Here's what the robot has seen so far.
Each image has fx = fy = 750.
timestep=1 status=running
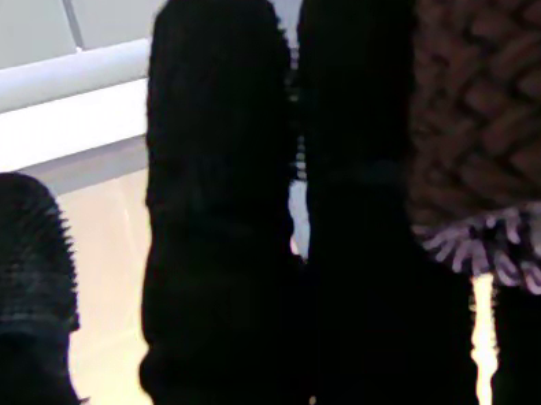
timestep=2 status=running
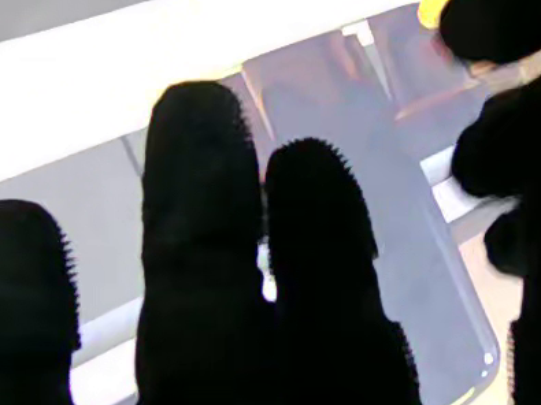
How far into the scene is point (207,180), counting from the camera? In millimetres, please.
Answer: 103
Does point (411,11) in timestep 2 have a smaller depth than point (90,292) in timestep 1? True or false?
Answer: False
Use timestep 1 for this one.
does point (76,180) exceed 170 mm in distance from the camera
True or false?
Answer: True
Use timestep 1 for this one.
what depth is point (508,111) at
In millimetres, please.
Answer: 75
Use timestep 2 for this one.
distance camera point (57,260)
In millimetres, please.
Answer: 137
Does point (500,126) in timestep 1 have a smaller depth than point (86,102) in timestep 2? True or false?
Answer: True
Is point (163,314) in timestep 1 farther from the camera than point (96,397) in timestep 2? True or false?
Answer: False
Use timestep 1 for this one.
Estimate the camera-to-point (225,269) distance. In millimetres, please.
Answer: 99
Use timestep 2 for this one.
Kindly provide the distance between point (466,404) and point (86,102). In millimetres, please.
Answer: 296
